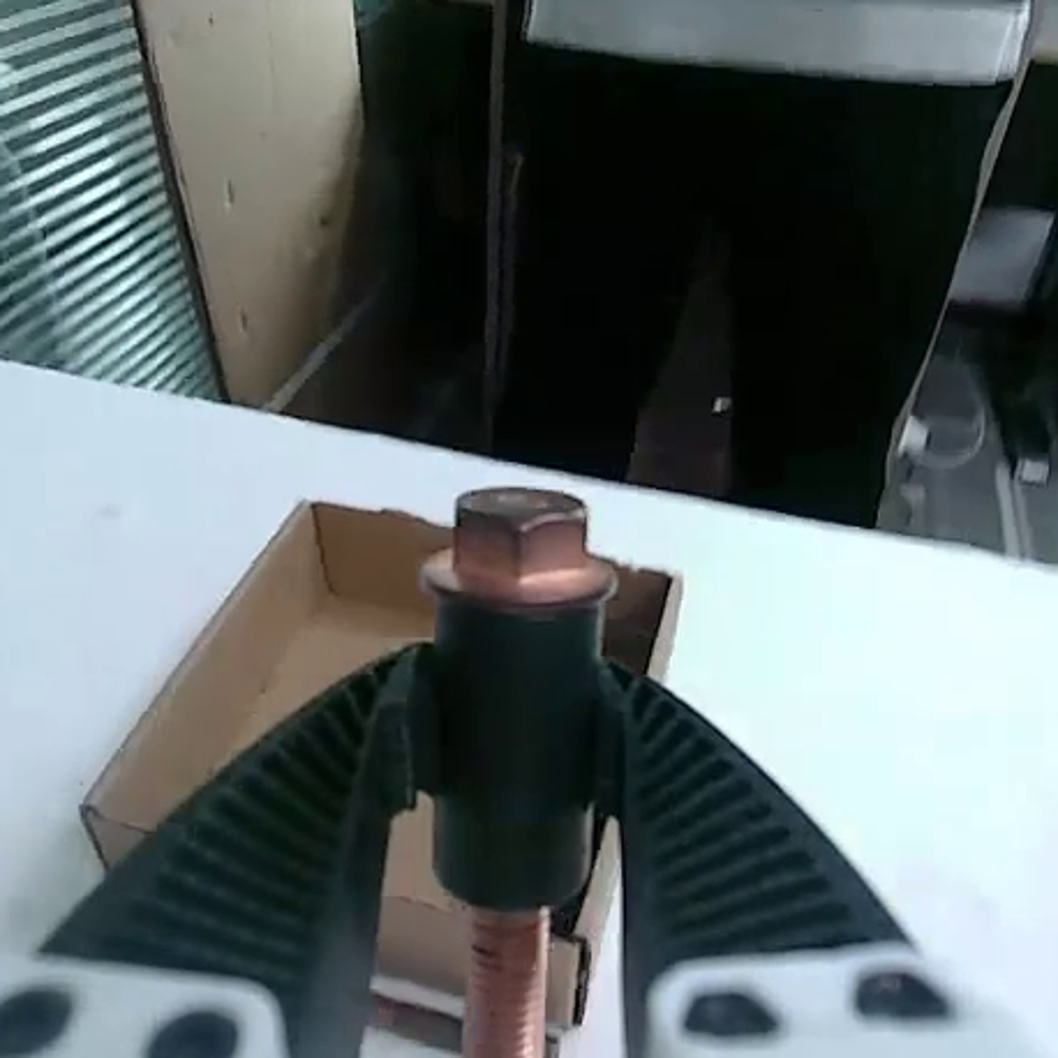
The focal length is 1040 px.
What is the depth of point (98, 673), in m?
0.408
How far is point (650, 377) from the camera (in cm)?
105.0
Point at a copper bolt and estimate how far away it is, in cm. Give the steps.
Position in the image: (509, 941)
Edges: (468, 994), (544, 996)
Size in pixels = sqrt((544 - 468)**2 + (996 - 994)**2) = 76 px
True size ~ 1.0 cm
Distance from the camera = focal length * true size / size in pixels = 1040 * 1.0 / 76 = 13.7 cm
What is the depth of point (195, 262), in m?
1.124
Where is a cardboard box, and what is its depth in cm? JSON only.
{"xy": [329, 597], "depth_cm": 44.6}
